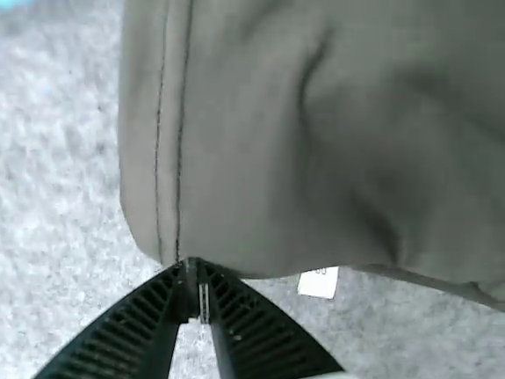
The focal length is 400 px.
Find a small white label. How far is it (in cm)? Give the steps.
Position in the image: (318, 281)
Opposite edges: (300, 277), (336, 283)
Size in the image = √((336 − 300)² + (283 − 277)²) = 36 px
True size ≈ 1.6 cm
Distance = focal length × true size / size in the image = 400 × 1.6 / 36 = 17.8 cm
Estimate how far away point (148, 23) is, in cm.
11.5
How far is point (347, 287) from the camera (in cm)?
16.6
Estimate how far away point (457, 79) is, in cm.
11.8
